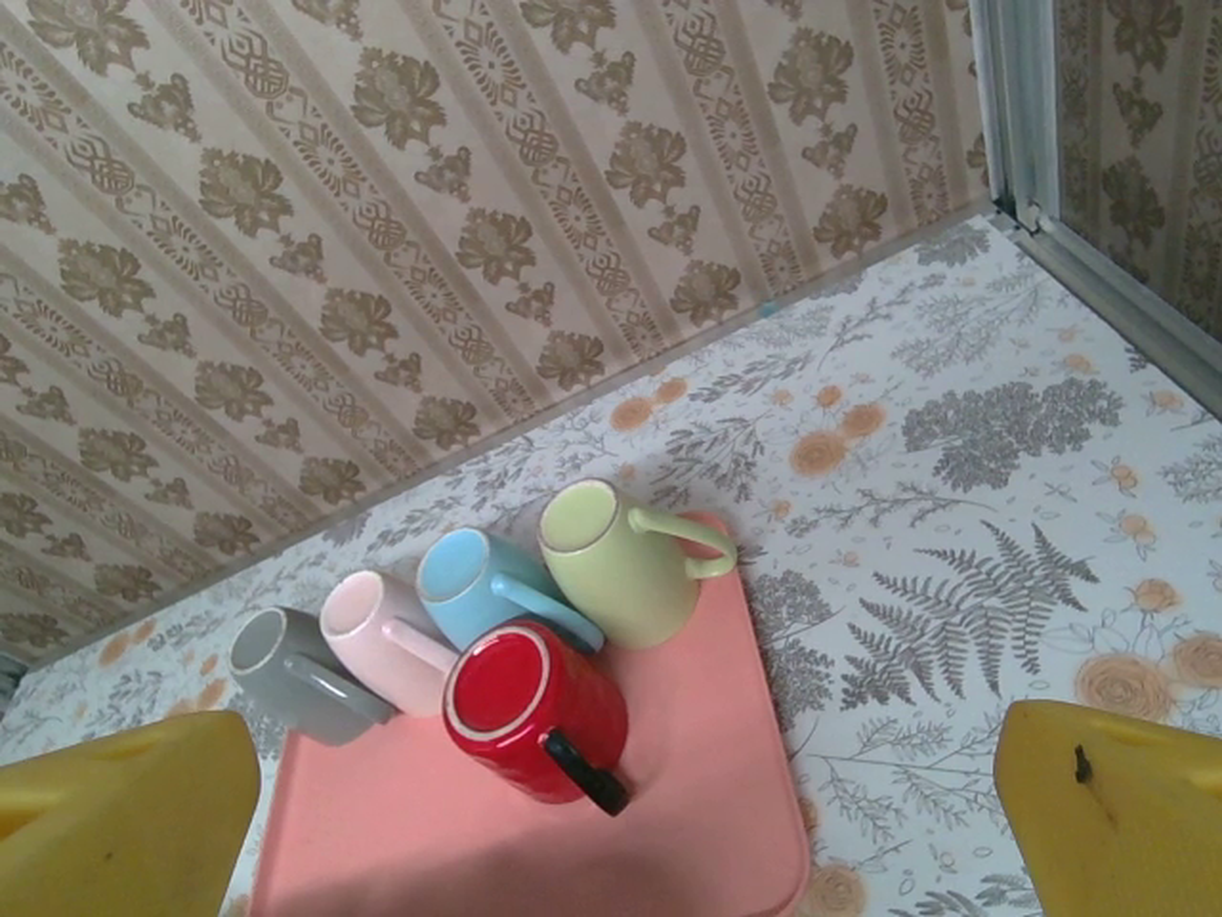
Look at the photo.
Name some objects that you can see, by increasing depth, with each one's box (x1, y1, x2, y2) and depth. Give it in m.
red mug: [443, 621, 628, 816], 0.417 m
green mug: [538, 480, 737, 650], 0.448 m
blue mug: [416, 527, 603, 651], 0.465 m
pink mug: [321, 571, 458, 716], 0.485 m
pink tray: [250, 571, 810, 917], 0.502 m
gray mug: [229, 608, 395, 745], 0.506 m

